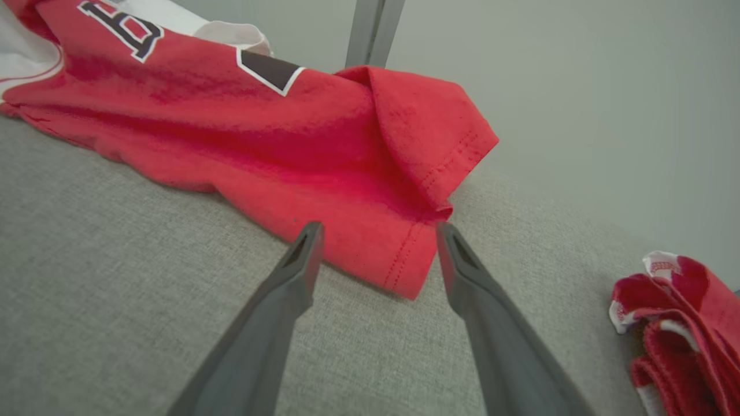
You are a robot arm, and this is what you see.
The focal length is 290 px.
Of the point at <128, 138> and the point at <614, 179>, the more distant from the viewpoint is the point at <614, 179>.
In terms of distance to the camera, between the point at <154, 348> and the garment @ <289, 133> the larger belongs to the garment @ <289, 133>.
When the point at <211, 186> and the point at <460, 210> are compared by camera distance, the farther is the point at <460, 210>.
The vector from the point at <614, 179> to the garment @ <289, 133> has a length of 0.623 m.
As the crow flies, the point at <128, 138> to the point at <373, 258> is 0.160 m.
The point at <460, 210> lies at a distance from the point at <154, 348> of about 0.202 m.
